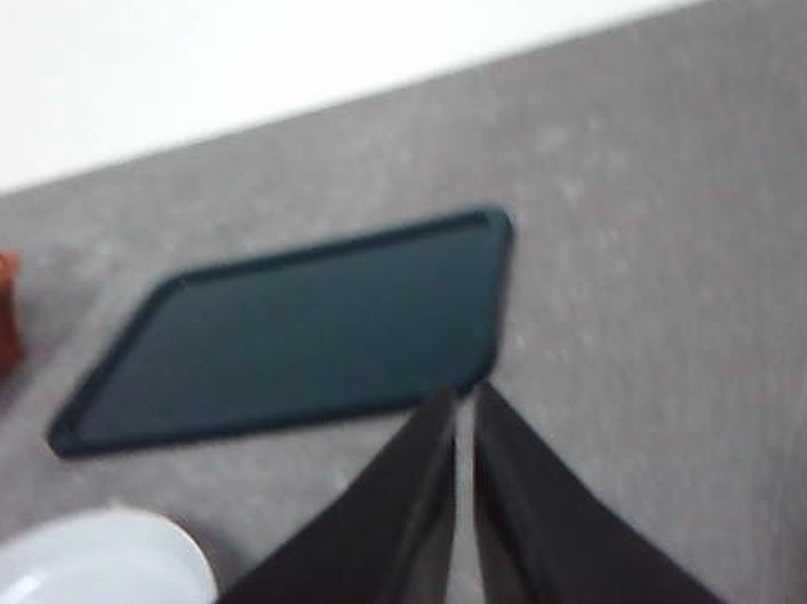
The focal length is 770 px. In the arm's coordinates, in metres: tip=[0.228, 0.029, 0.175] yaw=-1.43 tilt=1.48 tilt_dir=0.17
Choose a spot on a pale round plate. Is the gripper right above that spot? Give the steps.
Pale round plate: at (111, 563)
Spot straight below the gripper: below the image
Error right in the image ≈ -0.218 m
Error up in the image ≈ 0.142 m
Image right, in the arm's axes = (cos(yaw), sin(yaw)) = (cos(-1.43), sin(-1.43)) = (0.140, -0.990)
Image up, in the arm's axes = (-sin(yaw), cos(yaw)) = (0.990, 0.140)
Move = error right × image right + error up × image up = -0.218 × (0.140, -0.990) + 0.142 × (0.990, 0.140) = (0.110, 0.236) m
Goal = tip + move = (0.228, 0.029) + (0.110, 0.236) = (0.338, 0.265) m
Distance to move = √(0.110² + 0.236²) = 0.260 m
Lined up (within 0.02 m)? 0.260 ≥ 0.02, so no
